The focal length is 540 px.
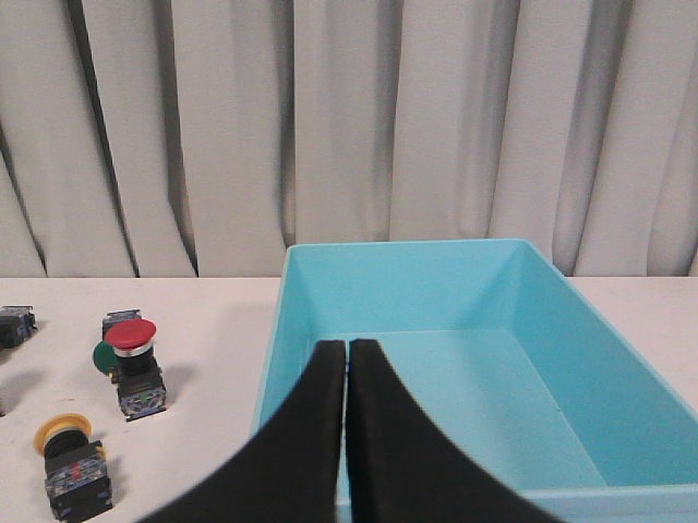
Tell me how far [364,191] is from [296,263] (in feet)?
0.540

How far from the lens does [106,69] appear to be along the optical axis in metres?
0.571

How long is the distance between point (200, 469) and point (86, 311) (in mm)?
303

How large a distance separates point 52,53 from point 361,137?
0.339m

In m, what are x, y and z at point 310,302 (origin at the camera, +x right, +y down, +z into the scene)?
(-0.036, 0.054, 0.544)

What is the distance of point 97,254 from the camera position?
688 millimetres

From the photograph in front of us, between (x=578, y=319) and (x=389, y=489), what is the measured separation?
400mm

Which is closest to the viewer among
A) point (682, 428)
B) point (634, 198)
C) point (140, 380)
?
point (682, 428)

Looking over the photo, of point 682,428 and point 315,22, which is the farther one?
point 315,22

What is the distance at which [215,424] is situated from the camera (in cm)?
44.6

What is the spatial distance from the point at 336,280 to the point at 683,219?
432 mm

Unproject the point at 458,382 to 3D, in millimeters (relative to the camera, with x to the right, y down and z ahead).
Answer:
(102, 121, 485)

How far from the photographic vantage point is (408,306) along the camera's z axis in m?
0.547

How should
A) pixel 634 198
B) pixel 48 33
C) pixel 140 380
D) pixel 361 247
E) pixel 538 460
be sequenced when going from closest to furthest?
1. pixel 538 460
2. pixel 140 380
3. pixel 361 247
4. pixel 48 33
5. pixel 634 198

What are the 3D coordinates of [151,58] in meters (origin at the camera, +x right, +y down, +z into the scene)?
(-0.208, -0.203, 0.577)

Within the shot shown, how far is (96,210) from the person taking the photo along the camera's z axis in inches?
25.81

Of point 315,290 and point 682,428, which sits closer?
point 682,428

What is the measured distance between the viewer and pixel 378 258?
20.77 inches

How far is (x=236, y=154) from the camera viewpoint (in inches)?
24.10

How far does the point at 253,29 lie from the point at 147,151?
18.1 centimetres

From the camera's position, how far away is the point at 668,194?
631 mm

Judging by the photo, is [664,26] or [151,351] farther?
[664,26]

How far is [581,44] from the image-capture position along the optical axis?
551 millimetres
